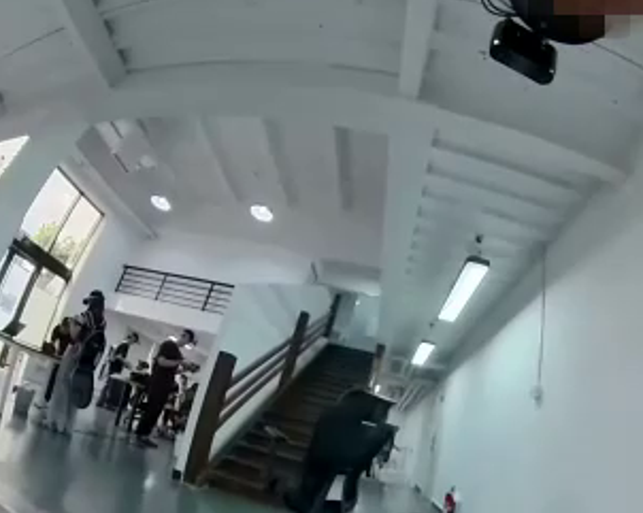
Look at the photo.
[request] Checking: how far is the spot at [265, 303] from my camera right now? Use a full sentence.
[reply] The z-distance from the camera to the spot at [265, 303] is 3.89 meters.
[request] Determine whether the spot at [241, 358] is positioned farther from the camera than the spot at [399, 390]. Return a boolean.
[reply] False
[request] the spot at [477, 450] vs the spot at [522, 133], which is further away
Use a full sentence.
[reply] When the spot at [477, 450] and the spot at [522, 133] are compared by camera distance, the farther is the spot at [477, 450].
[request] The spot at [477, 154] is how far from the camera? Use a full sentence.
[reply] Relative to the camera, the spot at [477, 154] sits at a depth of 1.93 meters.
[request] How far off is the spot at [580, 241] from whoever took this picture? Use a full sentence.
[reply] By my estimate, the spot at [580, 241] is 1.69 meters from the camera.
